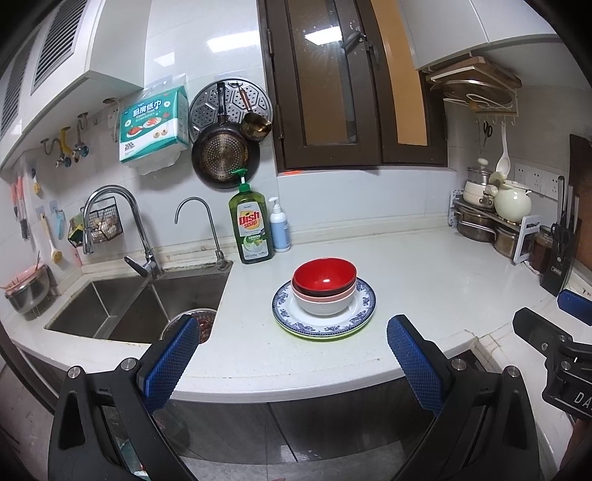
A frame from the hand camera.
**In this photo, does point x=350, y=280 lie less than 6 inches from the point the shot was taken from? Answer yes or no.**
No

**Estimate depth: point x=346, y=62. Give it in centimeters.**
53.2 centimeters

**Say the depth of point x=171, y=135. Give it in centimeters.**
49.1 centimeters

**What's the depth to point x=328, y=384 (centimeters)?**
29.1 centimeters

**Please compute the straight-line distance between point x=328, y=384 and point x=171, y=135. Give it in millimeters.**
667 millimeters

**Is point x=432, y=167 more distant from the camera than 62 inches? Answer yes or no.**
No

